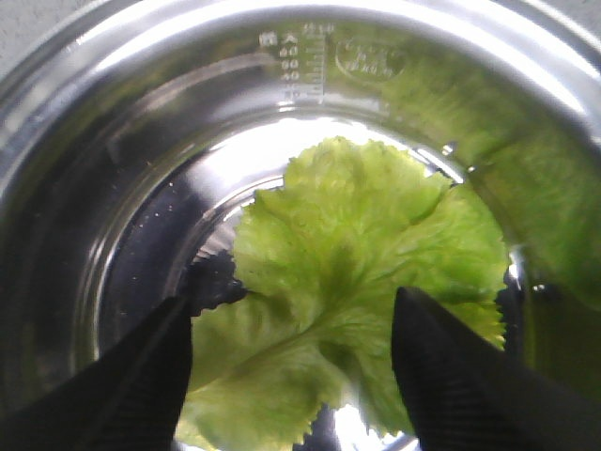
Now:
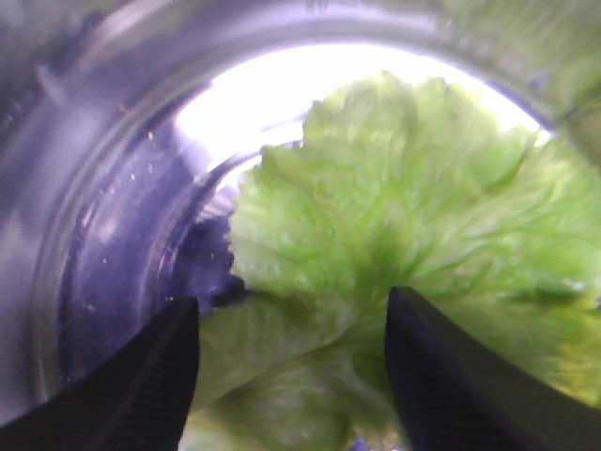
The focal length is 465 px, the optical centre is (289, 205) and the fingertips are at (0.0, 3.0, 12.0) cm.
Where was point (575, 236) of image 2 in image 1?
[472, 253]
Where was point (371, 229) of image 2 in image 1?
[332, 250]
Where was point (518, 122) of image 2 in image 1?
[436, 173]
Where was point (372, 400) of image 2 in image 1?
[333, 375]
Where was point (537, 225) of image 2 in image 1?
[444, 245]
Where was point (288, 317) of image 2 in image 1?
[272, 311]
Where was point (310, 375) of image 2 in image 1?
[288, 356]
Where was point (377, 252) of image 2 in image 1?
[336, 266]
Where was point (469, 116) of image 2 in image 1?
[399, 170]
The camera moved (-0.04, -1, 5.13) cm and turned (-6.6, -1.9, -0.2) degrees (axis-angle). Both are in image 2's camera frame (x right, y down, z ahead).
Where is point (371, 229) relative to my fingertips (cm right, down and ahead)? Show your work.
Match in image 1: (332, 250)
Lens distortion: small
Corrected for the turn = (332, 250) rotated by (6.6, 1.9, 0.2) degrees = (347, 197)
Disparity in y = 197 - 229 = -32 px
Pixels from centre = 197 - 205 = -8 px
Depth = (focal length * move down - pixels from centre * move ahead) / disparity = (465 * (-1) - (-8) * 5.13) / (-32) = (-465 - (-41.04)) / (-32) = -423.96 / (-32) = 13.2 cm
Right of the camera = (x - centre x) * depth / focal length = (371 - 289) * 13.2 / 465 = 2.3 cm
Down from the camera = (y - centre y) * depth / focal length = (229 - 205) * 13.2 / 465 = 0.7 cm
Offset = (right, down, depth) - fingertips = (2.3, 0.7, 13.2) - (0.0, 3.0, 12.0) = (2.3, -2.3, 1.2) cm
Between the fingers? no
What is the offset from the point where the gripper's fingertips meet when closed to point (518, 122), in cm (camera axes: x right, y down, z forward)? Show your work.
Match in image 1: (436, 173)
Lens distortion: small
Corrected for the turn = (436, 173) rotated by (6.6, 1.9, 0.2) degrees = (456, 118)
Disparity in x = 456 - 518 = -62 px
Pixels from centre = 456 - 289 = 167 px
Depth = (focal length * move right - pixels from centre * move ahead) / disparity = (465 * (-0.04) - 167 * 5.13) / (-62) = (-18.6 - 856.71) / (-62) = -875.31 / (-62) = 14.1 cm
Right of the camera = (x - centre x) * depth / focal length = (518 - 289) * 14.1 / 465 = 6.9 cm
Down from the camera = (y - centre y) * depth / focal length = (122 - 205) * 14.1 / 465 = -2.5 cm
Offset = (right, down, depth) - fingertips = (6.9, -2.5, 14.1) - (0.0, 3.0, 12.0) = (6.9, -5.5, 2.1) cm
Between the fingers? no
